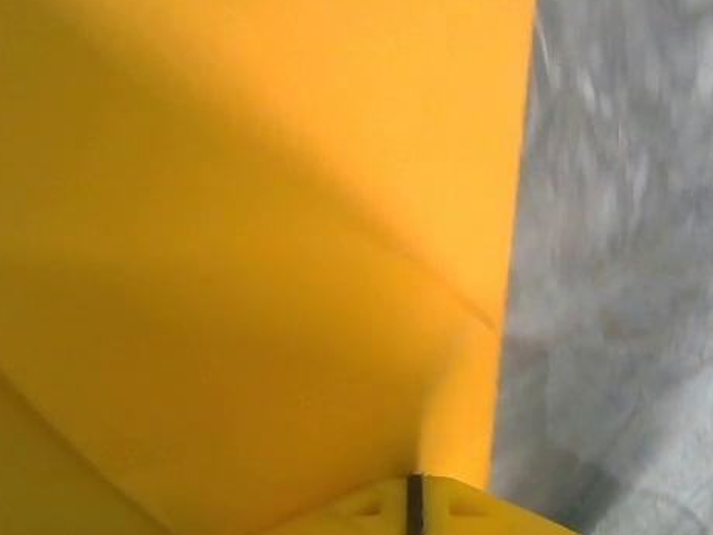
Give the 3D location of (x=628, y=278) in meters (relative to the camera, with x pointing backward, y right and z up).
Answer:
(-0.128, 0.060, -0.002)

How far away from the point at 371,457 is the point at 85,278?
1.82 inches

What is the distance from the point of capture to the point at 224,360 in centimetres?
6.3

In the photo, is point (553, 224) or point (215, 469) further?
point (553, 224)

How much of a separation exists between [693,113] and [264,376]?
0.11 metres

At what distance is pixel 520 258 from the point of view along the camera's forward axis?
97mm

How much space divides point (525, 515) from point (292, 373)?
34 millimetres

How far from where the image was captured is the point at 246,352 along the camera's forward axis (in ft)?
0.21

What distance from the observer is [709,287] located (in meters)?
0.17

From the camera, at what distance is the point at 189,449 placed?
6.4 centimetres

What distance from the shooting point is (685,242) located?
145 millimetres

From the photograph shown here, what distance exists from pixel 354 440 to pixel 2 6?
0.06 metres

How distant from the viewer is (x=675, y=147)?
0.408 feet

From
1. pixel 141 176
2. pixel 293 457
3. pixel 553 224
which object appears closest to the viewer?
pixel 141 176

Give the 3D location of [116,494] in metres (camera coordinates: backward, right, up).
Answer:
(-0.062, -0.024, -0.023)

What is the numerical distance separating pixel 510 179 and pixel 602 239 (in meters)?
0.04

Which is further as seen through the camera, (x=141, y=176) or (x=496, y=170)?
(x=496, y=170)

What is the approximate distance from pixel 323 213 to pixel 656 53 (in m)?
0.08

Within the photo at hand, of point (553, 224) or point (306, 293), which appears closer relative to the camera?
point (306, 293)

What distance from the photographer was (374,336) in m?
0.08

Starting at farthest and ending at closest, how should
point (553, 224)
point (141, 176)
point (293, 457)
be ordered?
point (553, 224)
point (293, 457)
point (141, 176)

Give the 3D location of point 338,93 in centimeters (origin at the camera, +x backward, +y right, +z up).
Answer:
(-6.3, -0.2, 1.8)

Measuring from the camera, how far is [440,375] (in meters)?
0.09
